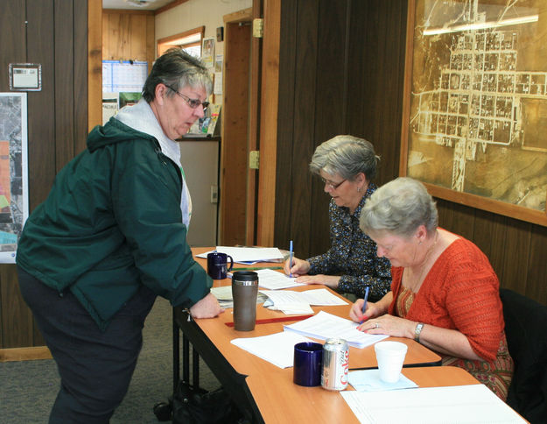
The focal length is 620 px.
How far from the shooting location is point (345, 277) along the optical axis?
2627 mm

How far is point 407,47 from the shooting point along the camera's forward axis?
11.2 feet

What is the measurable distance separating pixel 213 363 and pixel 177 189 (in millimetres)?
559

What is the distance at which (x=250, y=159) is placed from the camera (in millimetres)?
4098

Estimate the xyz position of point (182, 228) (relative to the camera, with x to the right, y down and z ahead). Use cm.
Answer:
(-28, 5, 191)

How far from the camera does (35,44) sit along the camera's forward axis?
3469mm

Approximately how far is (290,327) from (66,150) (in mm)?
2160

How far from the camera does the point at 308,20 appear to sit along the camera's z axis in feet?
13.1

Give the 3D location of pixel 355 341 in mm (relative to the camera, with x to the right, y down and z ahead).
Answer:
(248, 389, 1873)

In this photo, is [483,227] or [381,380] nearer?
[381,380]

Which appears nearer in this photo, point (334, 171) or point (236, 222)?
point (334, 171)

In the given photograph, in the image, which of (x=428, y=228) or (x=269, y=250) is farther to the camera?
(x=269, y=250)

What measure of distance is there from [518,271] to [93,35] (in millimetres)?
2582

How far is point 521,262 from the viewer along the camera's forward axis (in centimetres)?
259

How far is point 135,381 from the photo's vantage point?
3.36 metres

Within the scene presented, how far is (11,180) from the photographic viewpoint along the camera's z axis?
353 centimetres

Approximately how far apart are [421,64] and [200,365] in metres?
2.07

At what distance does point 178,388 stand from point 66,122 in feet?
5.66

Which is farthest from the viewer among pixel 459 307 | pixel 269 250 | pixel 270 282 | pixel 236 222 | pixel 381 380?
pixel 236 222

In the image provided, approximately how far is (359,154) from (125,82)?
717cm

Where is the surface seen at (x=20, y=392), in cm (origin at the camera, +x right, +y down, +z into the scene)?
(-130, 93, 319)

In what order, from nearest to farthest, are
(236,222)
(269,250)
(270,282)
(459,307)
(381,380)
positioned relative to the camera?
(381,380), (459,307), (270,282), (269,250), (236,222)

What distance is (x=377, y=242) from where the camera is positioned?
2006 mm
